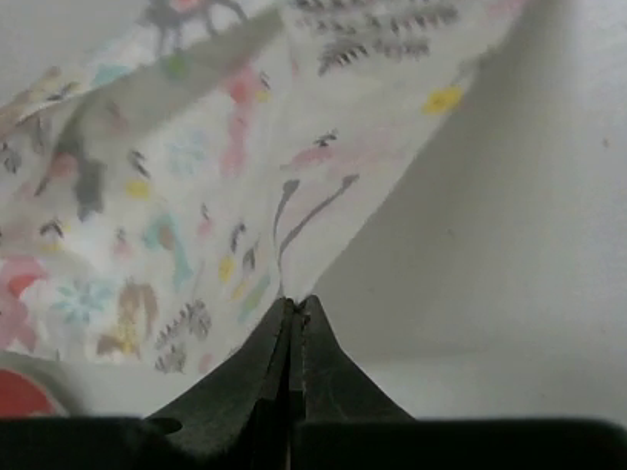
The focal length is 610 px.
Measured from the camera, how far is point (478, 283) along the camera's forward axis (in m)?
0.314

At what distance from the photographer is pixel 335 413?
8.0cm

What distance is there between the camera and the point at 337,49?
0.330 m

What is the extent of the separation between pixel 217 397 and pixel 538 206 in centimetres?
24.3

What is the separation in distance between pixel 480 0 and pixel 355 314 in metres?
0.182

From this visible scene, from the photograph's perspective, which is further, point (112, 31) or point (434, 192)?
point (112, 31)

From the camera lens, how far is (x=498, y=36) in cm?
29.5

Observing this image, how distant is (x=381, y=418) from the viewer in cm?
7.6

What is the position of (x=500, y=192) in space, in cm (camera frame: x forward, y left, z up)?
(30.2, -9.3, 2.1)

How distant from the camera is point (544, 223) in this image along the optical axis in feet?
0.960

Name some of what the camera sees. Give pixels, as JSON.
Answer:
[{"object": "placemat", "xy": [209, 149]}]

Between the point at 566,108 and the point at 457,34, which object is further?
the point at 457,34

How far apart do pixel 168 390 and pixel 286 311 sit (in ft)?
1.143

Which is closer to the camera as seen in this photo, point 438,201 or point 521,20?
point 521,20

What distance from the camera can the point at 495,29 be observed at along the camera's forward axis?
29.5 cm

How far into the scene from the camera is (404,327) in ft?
1.115

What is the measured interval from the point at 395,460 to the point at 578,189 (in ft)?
0.919

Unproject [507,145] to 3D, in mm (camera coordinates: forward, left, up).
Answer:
(298, -96, 44)
